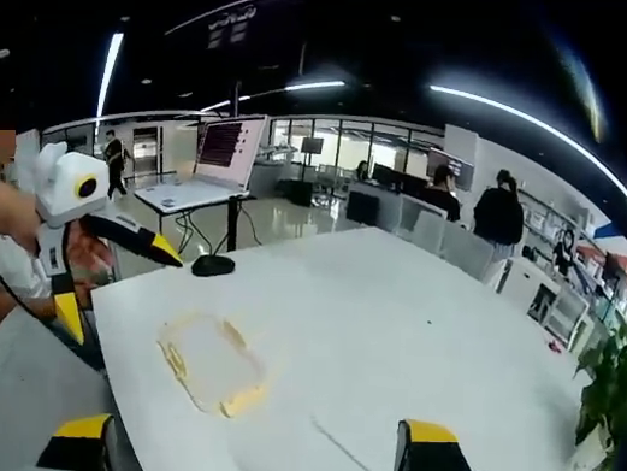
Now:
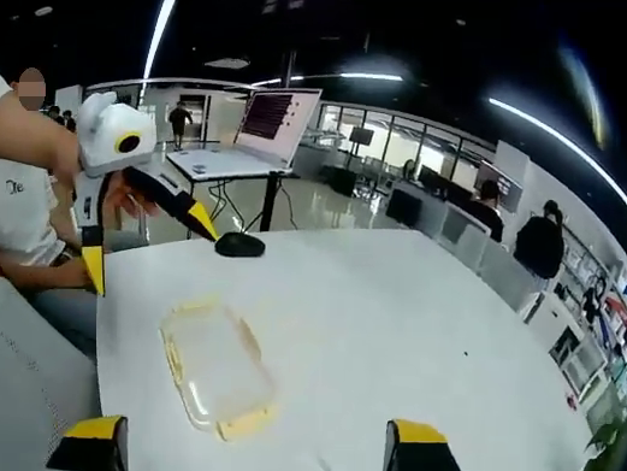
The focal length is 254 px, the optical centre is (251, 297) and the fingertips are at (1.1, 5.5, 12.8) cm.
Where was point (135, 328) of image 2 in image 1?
[133, 343]
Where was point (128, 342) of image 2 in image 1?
[131, 355]
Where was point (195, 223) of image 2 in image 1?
[163, 255]
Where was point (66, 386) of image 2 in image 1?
[85, 393]
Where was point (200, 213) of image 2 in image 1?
[165, 246]
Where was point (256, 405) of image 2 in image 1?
[250, 386]
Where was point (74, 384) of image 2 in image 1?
[91, 392]
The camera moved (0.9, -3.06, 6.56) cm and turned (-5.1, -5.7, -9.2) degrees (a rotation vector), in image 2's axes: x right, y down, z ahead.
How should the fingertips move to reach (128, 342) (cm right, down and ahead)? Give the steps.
In image 1: (131, 355)
Lens distortion: large, but it has little effect on this depth
Without the rotation = (131, 355) rotated by (5.1, 5.7, 9.2) degrees = (156, 313)
Shift in y = 313 - 342 = -29 px
Pixels from centre = 313 - 297 = 16 px
Depth = (focal length × move down - pixels from centre × move ahead) / shift = (254 × (-3.06) - 16 × 6.56) / (-29) = (-777.24 - 104.96) / (-29) = -882.2 / (-29) = 30.4 cm
Right of the camera ≈ -16.3 cm
Down from the camera ≈ 6.0 cm
Offset = (right, down, depth) - fingertips = (-16.3, 6.0, 30.4) - (1.1, 5.5, 12.8) = (-17.4, 0.5, 17.6) cm
Between the fingers? no
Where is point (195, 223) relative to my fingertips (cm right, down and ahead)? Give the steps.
In image 1: (163, 255)
Lens distortion: small
Without the rotation = (163, 255) rotated by (5.1, 5.7, 9.2) degrees = (198, 221)
Shift in x = 198 - 195 = 3 px, too small to triangulate
Depth ≈ 25.9 cm
Right of the camera ≈ -6.0 cm
Down from the camera ≈ -7.9 cm
Offset = (right, down, depth) - fingertips = (-6.0, -7.9, 25.9) - (1.1, 5.5, 12.8) = (-7.1, -13.4, 13.1) cm
Between the fingers? no
